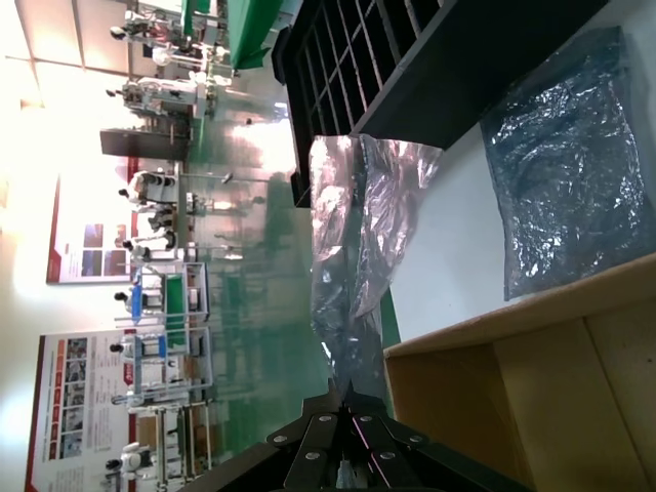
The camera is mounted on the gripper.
The depth of the spot at (x=517, y=66) is 43 cm.
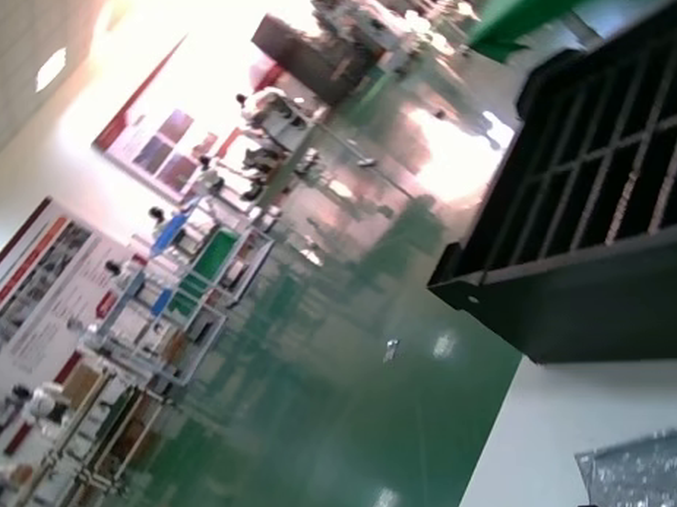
The depth of the spot at (x=589, y=28) is 185 cm.
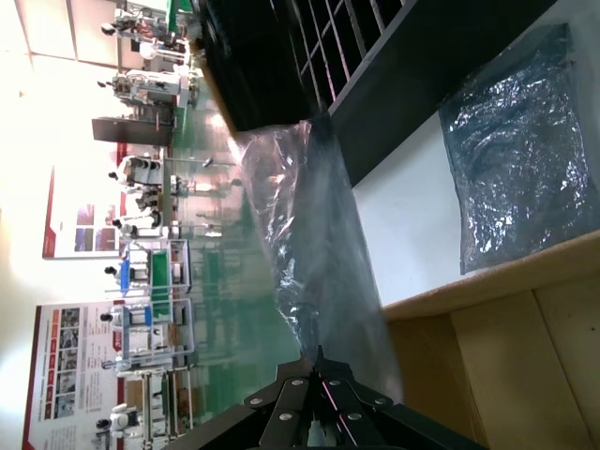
The depth of the spot at (x=133, y=247) is 627 cm.
